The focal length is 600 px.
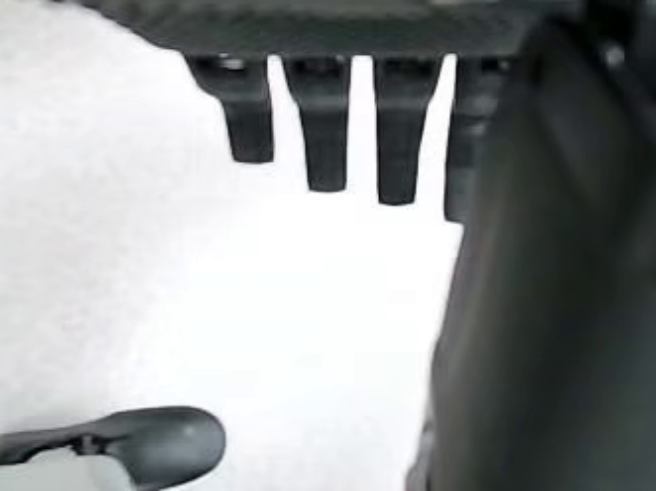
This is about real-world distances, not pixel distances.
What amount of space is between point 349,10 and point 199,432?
0.499 metres

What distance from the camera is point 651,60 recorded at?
5.5cm

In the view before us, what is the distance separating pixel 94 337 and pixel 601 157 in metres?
0.514

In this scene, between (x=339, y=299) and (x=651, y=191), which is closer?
(x=651, y=191)

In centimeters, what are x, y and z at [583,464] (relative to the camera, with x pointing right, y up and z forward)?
(2.7, -2.3, 6.2)

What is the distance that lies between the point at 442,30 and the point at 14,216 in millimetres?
506

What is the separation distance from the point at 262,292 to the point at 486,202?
0.501 metres

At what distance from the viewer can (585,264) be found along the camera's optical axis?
53mm

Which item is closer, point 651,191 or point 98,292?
point 651,191

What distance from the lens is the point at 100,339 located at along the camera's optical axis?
51.1 cm

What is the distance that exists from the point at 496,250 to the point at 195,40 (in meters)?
0.055

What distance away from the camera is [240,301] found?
1.810 ft

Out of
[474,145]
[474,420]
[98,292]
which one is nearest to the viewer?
[474,420]

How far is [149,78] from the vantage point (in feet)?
1.818

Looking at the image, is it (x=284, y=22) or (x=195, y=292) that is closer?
(x=284, y=22)

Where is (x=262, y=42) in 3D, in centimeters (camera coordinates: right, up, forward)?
(-1.0, 3.0, 9.0)

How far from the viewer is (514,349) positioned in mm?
62

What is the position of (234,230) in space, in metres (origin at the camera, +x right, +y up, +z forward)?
(-0.086, 0.016, 0.560)

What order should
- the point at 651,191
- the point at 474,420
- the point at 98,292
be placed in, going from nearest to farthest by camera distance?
the point at 651,191, the point at 474,420, the point at 98,292

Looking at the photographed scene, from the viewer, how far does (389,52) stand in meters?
0.088

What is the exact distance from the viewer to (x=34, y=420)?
488 mm

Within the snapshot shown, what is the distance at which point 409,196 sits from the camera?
0.185 meters

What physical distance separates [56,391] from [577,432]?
50.8cm
